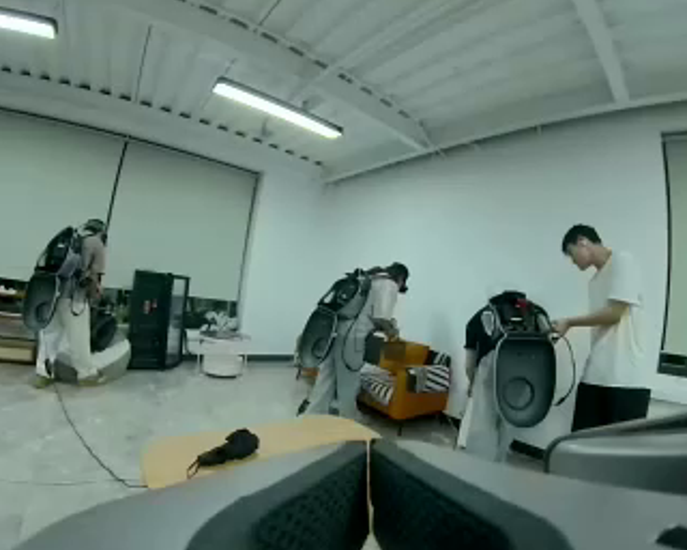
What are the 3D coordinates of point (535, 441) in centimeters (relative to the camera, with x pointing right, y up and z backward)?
(135.5, -118.3, -189.8)

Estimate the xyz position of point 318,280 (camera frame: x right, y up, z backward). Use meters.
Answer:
(-0.338, -0.071, -4.387)

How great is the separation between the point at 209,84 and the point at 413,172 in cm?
217.2

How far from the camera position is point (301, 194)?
433.5 cm

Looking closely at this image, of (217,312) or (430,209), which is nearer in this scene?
(430,209)

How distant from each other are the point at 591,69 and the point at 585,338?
5.967ft

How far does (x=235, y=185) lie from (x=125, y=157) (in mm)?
1325

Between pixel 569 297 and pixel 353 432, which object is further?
pixel 569 297

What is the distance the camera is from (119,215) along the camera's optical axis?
318.5 centimetres

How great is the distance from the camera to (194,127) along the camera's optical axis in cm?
341.3

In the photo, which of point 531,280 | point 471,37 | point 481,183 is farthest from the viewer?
point 481,183

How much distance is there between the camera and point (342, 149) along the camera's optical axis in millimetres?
3802

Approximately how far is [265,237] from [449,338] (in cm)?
258.7

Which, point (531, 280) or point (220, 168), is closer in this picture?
point (531, 280)

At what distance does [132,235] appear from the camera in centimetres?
327.5

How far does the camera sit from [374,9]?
1.660 m

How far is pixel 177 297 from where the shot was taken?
125.25 inches

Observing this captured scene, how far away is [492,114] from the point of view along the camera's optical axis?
242.4 centimetres

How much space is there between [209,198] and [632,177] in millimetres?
4149

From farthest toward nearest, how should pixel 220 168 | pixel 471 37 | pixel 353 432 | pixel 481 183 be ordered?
pixel 220 168 → pixel 481 183 → pixel 471 37 → pixel 353 432

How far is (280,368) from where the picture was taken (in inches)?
152.00

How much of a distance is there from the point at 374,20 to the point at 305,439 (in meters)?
2.353

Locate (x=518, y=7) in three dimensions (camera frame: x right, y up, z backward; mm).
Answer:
(946, 1528, -1381)
